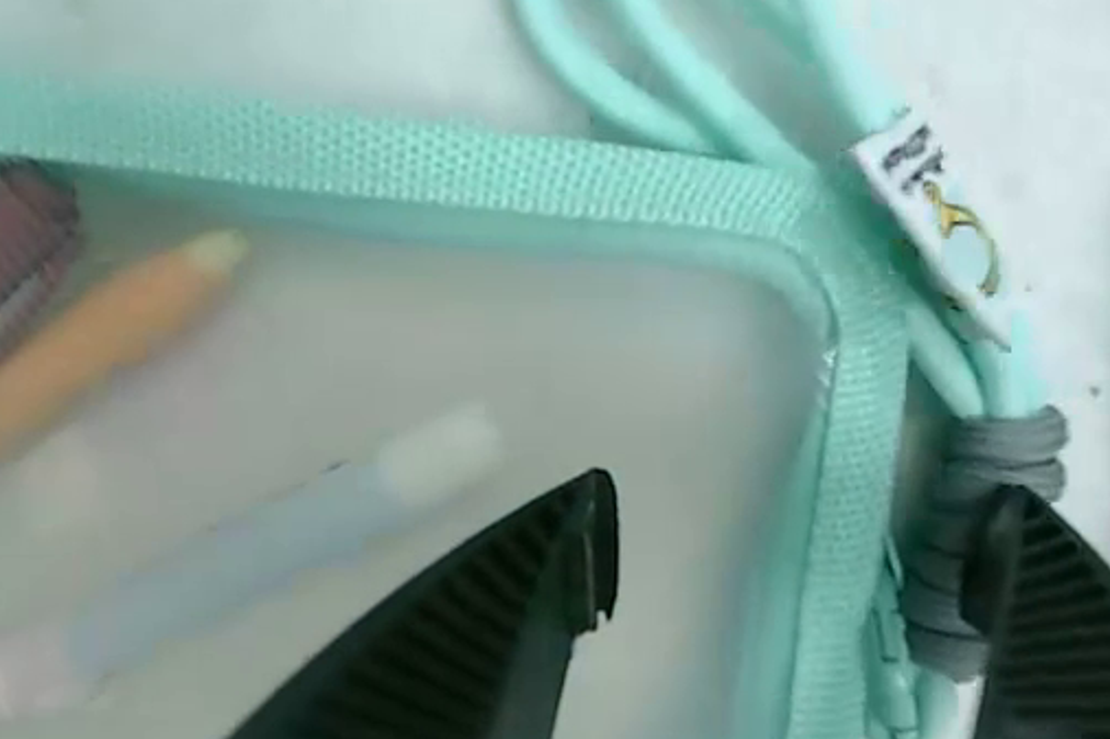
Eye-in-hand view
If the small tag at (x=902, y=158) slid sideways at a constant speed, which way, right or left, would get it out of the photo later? Left
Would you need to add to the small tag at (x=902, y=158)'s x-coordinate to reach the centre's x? No
